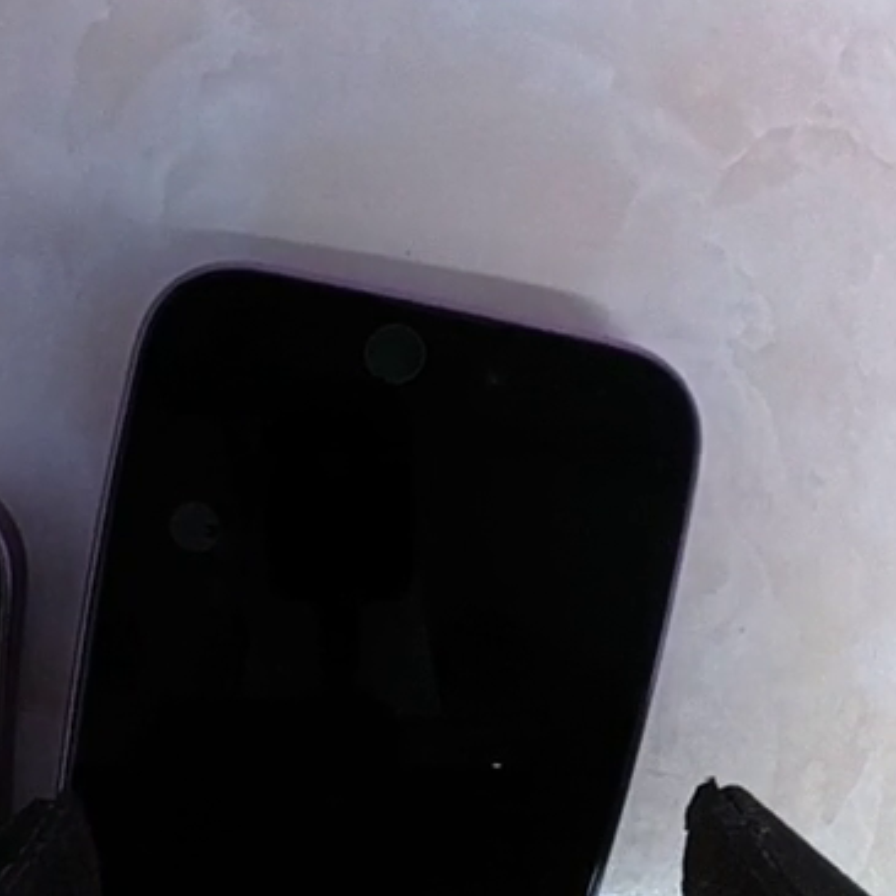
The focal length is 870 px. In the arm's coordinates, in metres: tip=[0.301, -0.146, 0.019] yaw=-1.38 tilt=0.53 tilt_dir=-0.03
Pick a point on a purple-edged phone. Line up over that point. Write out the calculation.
Purple-edged phone: pixel (374, 639)
Spot straight below the gripper: (378, 821)
Error right in the picture ≈ -0.001 m
Error up in the picture ≈ 0.024 m
Picture right, in the arm's axes = (cos(yaw), sin(yaw)) = (cos(-1.38), sin(-1.38)) = (0.190, -0.982)
Picture up, in the arm's axes = (-sin(yaw), cos(yaw)) = (0.982, 0.190)
Move = error right · picture right + error up · picture up = -0.001 · (0.190, -0.982) + 0.024 · (0.982, 0.190) = (0.023, 0.006) m
Goal = tip + move = (0.301, -0.146) + (0.023, 0.006) = (0.324, -0.140) m
Length of the move = √(0.023² + 0.006²) = 0.024 m
Lined up before the move (within 0.02 m)? 0.024 ≥ 0.02, so no
